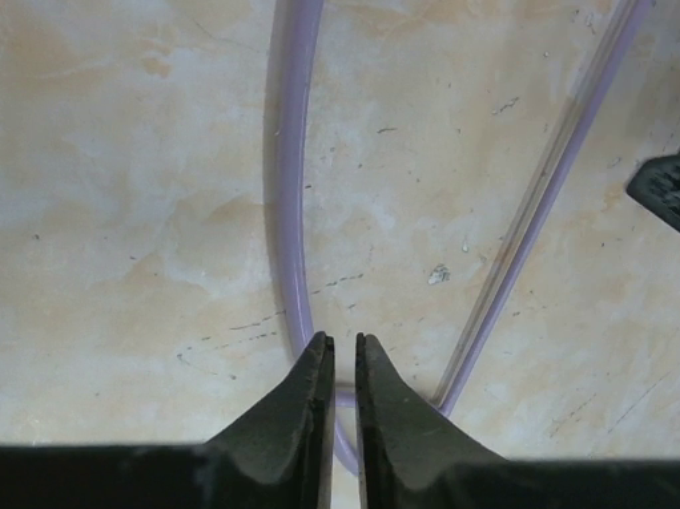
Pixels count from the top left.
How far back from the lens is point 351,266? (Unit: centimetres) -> about 20.0 cm
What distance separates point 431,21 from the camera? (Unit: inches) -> about 6.9 in
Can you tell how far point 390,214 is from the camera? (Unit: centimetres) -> about 19.8 cm
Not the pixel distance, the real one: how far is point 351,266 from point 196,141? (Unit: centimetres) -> about 6.8 cm
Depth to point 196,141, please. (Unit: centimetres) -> about 16.3 cm
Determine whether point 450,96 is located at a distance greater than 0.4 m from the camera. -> no
